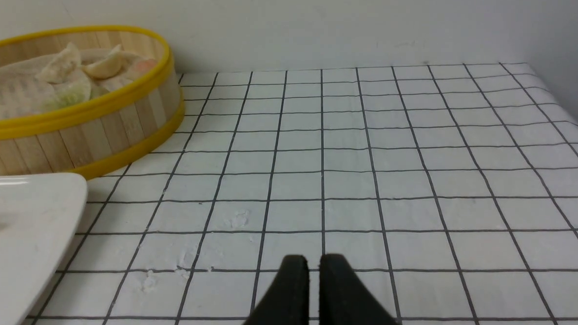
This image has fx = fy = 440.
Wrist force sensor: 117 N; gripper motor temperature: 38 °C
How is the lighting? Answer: Bright and fairly even
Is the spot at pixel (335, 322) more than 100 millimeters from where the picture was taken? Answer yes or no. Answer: No.
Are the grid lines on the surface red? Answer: No, the grid lines are black.
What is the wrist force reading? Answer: 117 N
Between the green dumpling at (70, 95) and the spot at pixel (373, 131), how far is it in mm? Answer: 318
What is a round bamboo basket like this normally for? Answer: It is normally used for steaming food.
